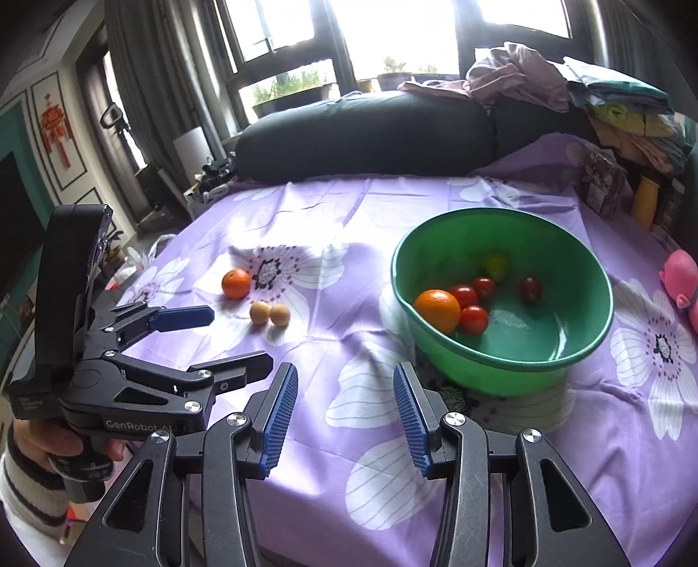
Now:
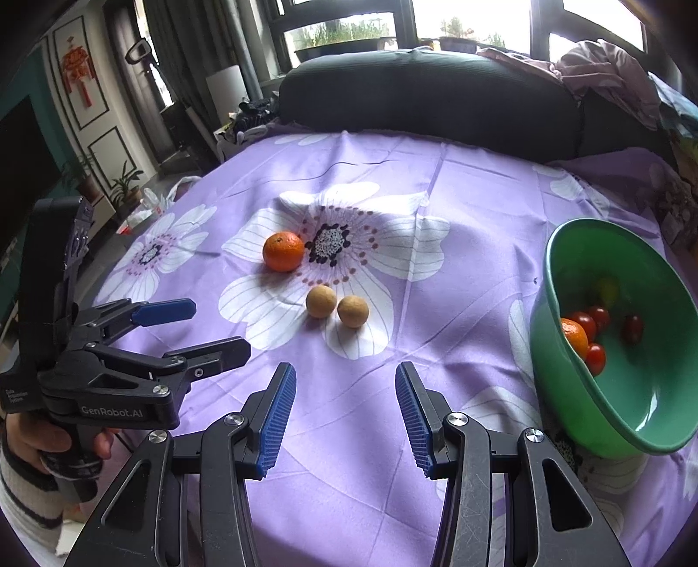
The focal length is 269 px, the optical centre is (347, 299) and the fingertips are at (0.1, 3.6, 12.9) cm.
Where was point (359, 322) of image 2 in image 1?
[284, 322]
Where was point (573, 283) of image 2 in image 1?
[464, 266]
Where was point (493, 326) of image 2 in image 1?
[369, 305]
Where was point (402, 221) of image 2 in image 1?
[315, 249]
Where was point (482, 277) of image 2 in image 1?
[366, 275]
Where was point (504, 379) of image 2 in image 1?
[373, 337]
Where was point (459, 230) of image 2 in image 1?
[355, 247]
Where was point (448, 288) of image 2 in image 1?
[344, 289]
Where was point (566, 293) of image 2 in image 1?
[455, 275]
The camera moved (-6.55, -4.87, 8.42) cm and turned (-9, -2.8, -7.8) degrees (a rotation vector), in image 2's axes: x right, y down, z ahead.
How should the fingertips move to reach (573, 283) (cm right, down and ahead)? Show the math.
Match in image 1: (464, 266)
Lens distortion: too large to triangulate
Depth: about 19.2 cm
Right of the camera: about 21.9 cm
Down from the camera: about -1.6 cm
Offset = (right, down, depth) - fingertips = (21.9, -1.6, 19.2) - (0.1, 3.6, 12.9) = (21.8, -5.2, 6.3) cm
Between the fingers? no
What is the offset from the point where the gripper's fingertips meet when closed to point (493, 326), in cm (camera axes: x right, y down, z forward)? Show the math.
Match in image 1: (369, 305)
Lens distortion: too large to triangulate
Depth: about 16.6 cm
Right of the camera: about 10.1 cm
Down from the camera: about 1.9 cm
Offset = (right, down, depth) - fingertips = (10.1, 1.9, 16.6) - (0.1, 3.6, 12.9) = (10.0, -1.7, 3.7) cm
Between the fingers? no
